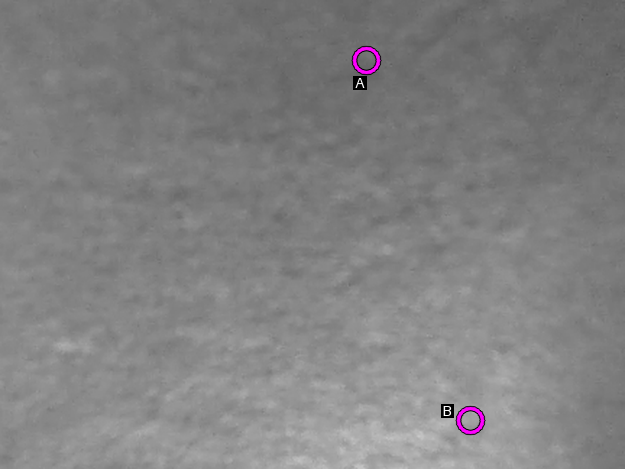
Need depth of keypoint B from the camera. 0.046 m.
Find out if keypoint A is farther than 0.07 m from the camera No.
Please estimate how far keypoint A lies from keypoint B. Best guess: 0.029 m.
